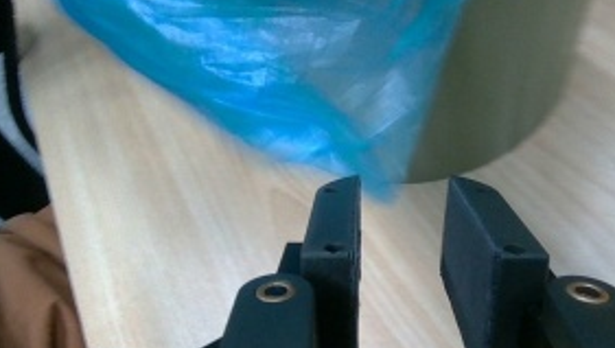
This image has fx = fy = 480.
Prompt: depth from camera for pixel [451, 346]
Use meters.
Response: 0.190

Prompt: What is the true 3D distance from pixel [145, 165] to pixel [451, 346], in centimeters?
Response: 21.7

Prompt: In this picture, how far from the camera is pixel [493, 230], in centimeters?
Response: 7.7

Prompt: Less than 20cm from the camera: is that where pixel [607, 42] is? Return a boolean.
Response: false

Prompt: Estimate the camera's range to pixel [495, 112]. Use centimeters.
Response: 20.2

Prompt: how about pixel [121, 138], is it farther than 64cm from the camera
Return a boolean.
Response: false

